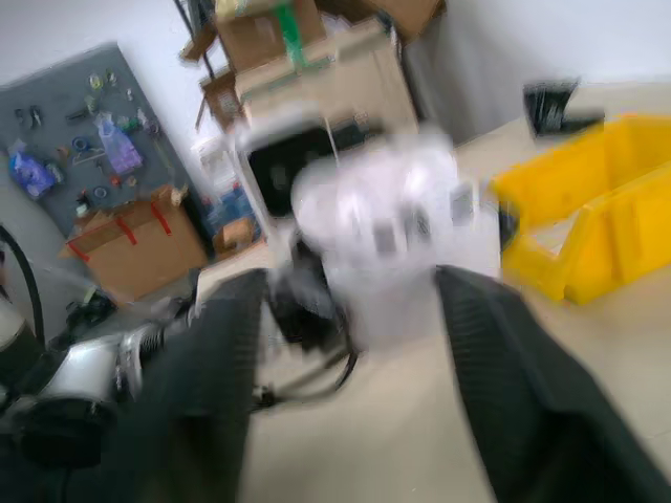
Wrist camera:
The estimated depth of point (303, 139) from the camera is 8.1 inches.
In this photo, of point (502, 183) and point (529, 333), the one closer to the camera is point (529, 333).
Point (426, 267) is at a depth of 4.3 inches.
